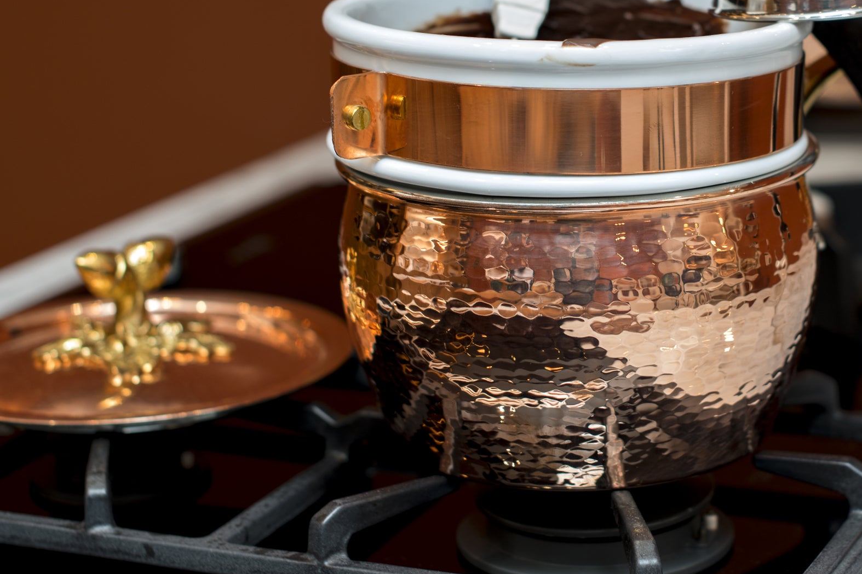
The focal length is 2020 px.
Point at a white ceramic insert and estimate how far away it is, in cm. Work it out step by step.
Pixel: (553, 66)
Edges: (335, 53), (809, 143)
Size in pixels = √((809 - 335)² + (143 - 53)²) = 482 px
Actual size ≈ 18.6 cm
Distance from the camera = focal length · actual size / size in pixels = 2020 · 18.6 / 482 = 78.0 cm
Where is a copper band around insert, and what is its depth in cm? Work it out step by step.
Pixel: (567, 125)
Edges: (334, 125), (800, 125)
Size in pixels = 800 - 334 = 466 px
Actual size ≈ 18.0 cm
Distance from the camera = focal length · actual size / size in pixels = 2020 · 18.0 / 466 = 78.0 cm
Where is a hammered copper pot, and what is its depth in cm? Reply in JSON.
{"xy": [572, 233], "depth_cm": 77.2}
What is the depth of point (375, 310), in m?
0.819
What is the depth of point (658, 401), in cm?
78.9
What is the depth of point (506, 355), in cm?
78.3
